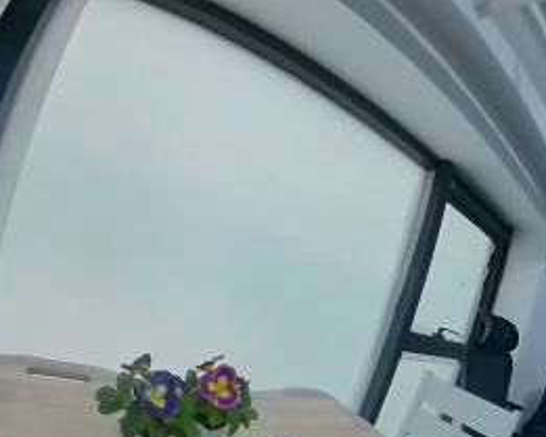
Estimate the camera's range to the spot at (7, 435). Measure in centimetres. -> Approximately 25.5 cm
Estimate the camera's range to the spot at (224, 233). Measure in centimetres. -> Approximately 101.5 cm
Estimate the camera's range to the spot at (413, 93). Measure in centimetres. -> Approximately 108.6 cm
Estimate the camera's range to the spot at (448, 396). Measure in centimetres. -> Approximately 87.4 cm
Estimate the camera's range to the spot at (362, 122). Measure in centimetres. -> Approximately 129.1 cm
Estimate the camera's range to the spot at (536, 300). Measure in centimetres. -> Approximately 160.3 cm
